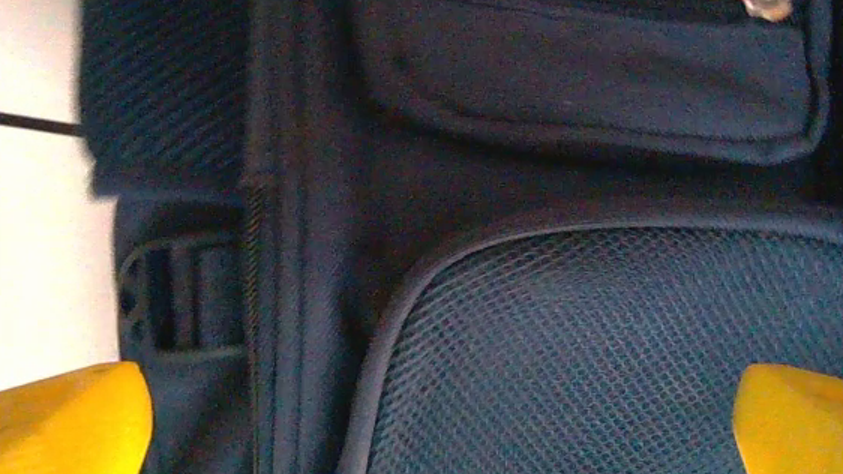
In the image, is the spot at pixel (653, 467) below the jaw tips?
yes
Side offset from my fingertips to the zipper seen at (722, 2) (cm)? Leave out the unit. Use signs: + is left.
-8
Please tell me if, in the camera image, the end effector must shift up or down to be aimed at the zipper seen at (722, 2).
up
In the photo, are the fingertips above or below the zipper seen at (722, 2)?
below
